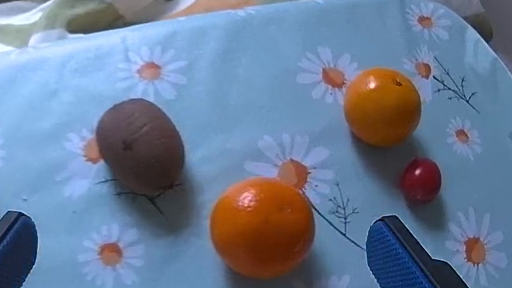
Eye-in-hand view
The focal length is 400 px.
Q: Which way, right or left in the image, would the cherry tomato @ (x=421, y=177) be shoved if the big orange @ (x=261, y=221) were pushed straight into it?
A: Right.
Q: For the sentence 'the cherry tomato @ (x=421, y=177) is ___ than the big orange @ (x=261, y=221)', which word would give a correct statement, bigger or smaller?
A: Smaller.
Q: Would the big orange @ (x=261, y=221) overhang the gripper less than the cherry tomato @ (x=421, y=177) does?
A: No.
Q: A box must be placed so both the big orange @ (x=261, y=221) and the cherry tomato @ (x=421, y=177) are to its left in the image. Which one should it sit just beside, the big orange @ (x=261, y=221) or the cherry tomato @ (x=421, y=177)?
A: The cherry tomato.
